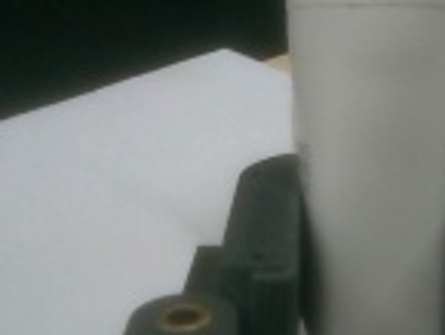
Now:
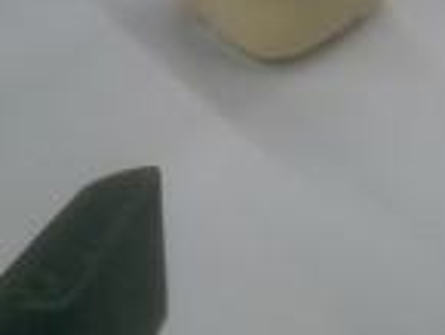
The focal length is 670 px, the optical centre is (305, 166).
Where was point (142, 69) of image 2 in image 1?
hidden
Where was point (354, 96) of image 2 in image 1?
out of view
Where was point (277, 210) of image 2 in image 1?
out of view
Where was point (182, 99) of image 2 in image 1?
out of view
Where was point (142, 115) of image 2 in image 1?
out of view
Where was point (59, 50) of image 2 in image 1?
hidden
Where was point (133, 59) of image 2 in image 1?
hidden
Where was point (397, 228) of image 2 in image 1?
out of view
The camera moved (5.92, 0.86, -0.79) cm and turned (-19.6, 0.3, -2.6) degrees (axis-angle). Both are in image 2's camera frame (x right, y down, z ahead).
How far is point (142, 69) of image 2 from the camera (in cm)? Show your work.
In image 1: hidden, so can't triangulate
Depth ~ 29.3 cm
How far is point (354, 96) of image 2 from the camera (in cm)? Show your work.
In image 1: out of view, so can't triangulate
Depth ~ 28.2 cm
